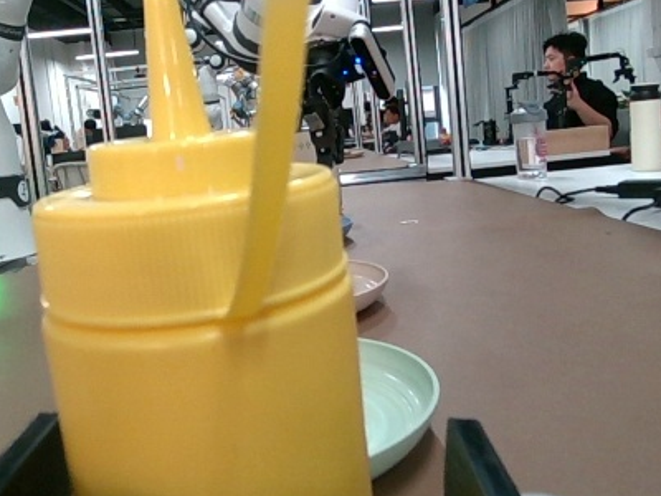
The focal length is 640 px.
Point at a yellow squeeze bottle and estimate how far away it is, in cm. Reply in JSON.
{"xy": [212, 420], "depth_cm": 10.8}
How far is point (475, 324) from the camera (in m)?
0.53
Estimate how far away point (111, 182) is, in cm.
11.3
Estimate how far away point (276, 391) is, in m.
0.11
